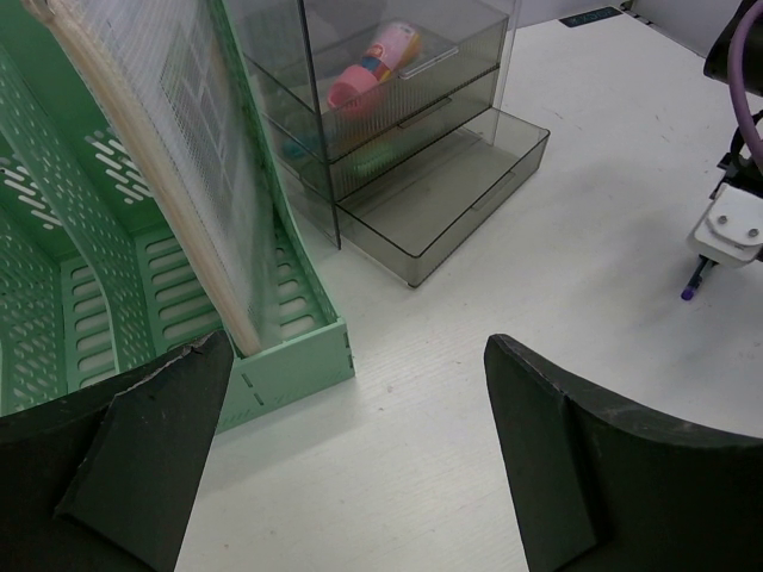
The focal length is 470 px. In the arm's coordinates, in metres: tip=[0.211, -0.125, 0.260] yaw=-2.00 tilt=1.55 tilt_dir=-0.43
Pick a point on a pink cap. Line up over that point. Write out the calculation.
Pink cap: at (355, 80)
Spot straight below the gripper: (374, 519)
Gap right in the image ≈ -0.015 m
Gap up in the image ≈ 0.326 m
Image right, in the arm's axes = (cos(yaw), sin(yaw)) = (cos(-2.00), sin(-2.00)) = (-0.416, -0.909)
Image up, in the arm's axes = (-sin(yaw), cos(yaw)) = (0.909, -0.416)
Move = gap right · image right + gap up · image up = -0.015 · (-0.416, -0.909) + 0.326 · (0.909, -0.416) = (0.303, -0.122) m
Goal = tip + move = (0.211, -0.125) + (0.303, -0.122) = (0.514, -0.247) m
Distance to move = √(0.303² + (-0.122)²) = 0.327 m
Lined up to begin with (within 0.02 m)? 0.327 ≥ 0.02, so no
